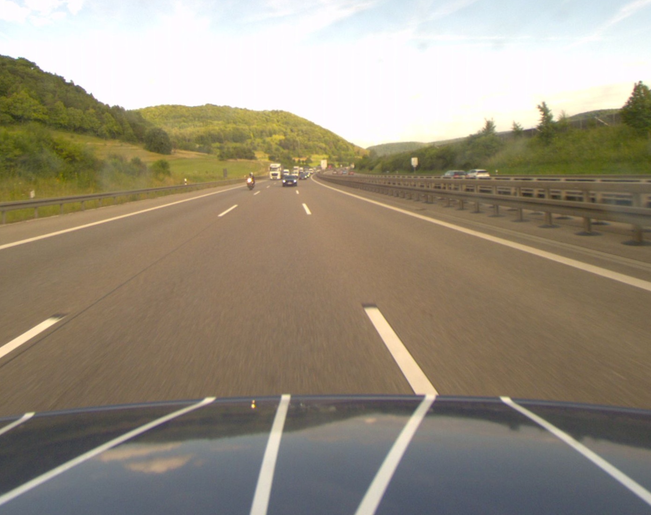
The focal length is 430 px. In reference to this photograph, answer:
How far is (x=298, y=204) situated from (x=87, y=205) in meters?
11.4

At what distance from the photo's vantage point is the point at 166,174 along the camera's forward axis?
53466 millimetres

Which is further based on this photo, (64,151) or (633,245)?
(64,151)

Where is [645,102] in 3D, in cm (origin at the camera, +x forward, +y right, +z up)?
(4339, 3136, 1551)

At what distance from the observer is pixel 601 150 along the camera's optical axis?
48570 mm

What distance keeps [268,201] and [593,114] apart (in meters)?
49.2

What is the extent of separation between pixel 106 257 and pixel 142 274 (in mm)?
2241

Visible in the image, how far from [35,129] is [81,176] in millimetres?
4501

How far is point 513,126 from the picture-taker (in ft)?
226

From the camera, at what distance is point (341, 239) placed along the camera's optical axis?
10771mm

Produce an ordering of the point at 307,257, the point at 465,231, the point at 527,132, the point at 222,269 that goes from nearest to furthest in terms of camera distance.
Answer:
the point at 222,269, the point at 307,257, the point at 465,231, the point at 527,132

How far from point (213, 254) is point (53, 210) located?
54.1 ft

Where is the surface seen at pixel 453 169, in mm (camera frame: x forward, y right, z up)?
(80162, 23235, 16546)

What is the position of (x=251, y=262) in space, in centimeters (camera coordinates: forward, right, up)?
(818, -147, -8)

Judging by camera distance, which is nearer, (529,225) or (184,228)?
(529,225)

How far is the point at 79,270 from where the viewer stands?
25.0ft

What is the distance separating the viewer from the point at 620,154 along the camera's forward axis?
45.8m

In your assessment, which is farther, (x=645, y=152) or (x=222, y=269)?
(x=645, y=152)

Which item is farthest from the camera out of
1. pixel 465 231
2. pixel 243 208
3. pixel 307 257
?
pixel 243 208

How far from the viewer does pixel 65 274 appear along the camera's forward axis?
7.31m

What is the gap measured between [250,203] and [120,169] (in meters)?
24.5

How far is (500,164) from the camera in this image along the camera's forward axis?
6536 centimetres

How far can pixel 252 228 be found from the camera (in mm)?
13274
